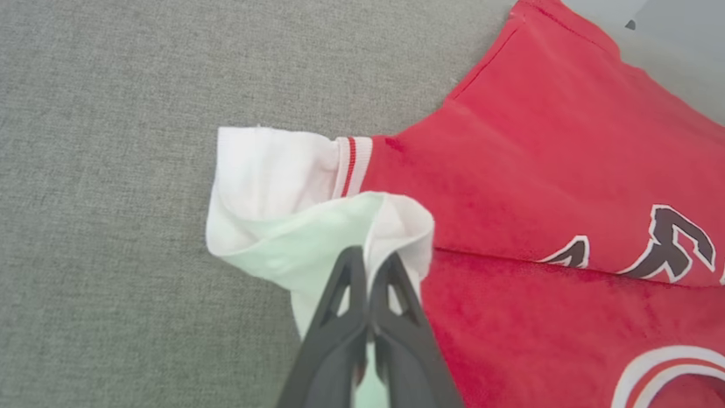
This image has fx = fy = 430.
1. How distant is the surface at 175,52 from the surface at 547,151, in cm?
20.2 cm.
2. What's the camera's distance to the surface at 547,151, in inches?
9.2 in.
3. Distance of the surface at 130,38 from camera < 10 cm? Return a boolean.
False
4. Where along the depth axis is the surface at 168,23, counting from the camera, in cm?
22.2 cm.
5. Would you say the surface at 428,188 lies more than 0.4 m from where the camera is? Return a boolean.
False
